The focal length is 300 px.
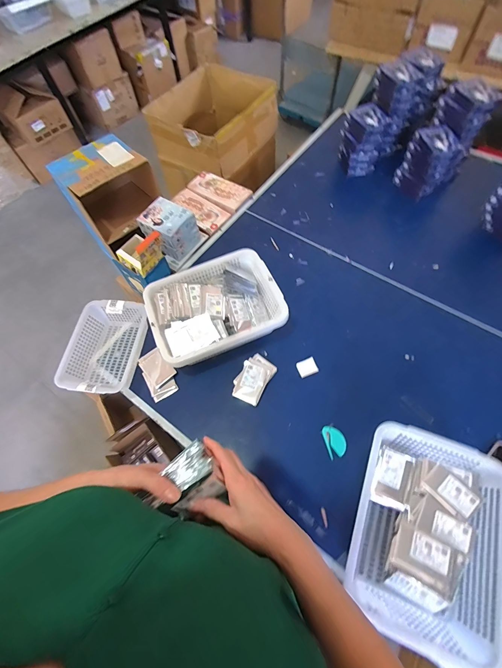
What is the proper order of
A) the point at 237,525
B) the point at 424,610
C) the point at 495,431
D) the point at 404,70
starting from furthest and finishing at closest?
the point at 404,70
the point at 495,431
the point at 424,610
the point at 237,525

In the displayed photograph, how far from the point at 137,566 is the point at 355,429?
65.0 cm

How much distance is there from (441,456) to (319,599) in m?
0.504

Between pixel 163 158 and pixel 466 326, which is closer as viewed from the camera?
pixel 466 326

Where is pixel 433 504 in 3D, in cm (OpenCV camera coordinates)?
(38.9, 36.4, 63.9)

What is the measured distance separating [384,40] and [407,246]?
1.503 m

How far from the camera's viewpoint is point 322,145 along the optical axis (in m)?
1.243

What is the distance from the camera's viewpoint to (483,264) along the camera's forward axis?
1.022 m

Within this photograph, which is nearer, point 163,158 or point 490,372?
point 490,372

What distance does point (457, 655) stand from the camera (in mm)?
506

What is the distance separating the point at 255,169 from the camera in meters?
1.609

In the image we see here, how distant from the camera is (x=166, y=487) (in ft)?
1.169

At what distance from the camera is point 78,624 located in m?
0.180

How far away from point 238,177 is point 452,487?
63.16 inches

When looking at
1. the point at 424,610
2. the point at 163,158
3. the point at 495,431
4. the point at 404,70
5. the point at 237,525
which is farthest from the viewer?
the point at 163,158

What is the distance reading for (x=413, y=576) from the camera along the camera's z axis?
0.581 m

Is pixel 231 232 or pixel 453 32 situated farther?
pixel 453 32

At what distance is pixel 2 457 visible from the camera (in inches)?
71.07

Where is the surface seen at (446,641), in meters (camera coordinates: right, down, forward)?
(0.342, 0.539, 0.528)

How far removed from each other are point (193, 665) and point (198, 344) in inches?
24.22

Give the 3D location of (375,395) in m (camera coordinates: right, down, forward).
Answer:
(0.336, 0.166, 0.807)

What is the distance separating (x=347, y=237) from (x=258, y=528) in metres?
0.985

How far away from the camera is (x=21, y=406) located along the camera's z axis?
73.16 inches
